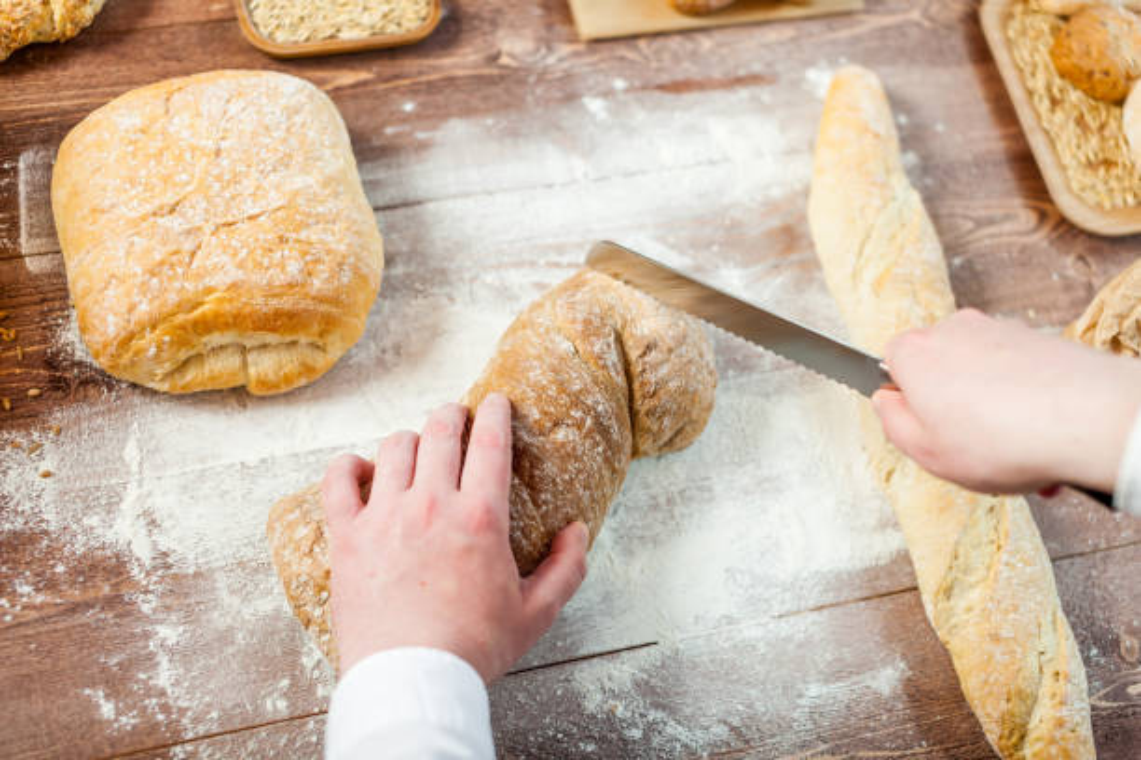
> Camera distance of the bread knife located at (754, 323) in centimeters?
64.3 cm
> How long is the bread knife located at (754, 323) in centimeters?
31.0 cm
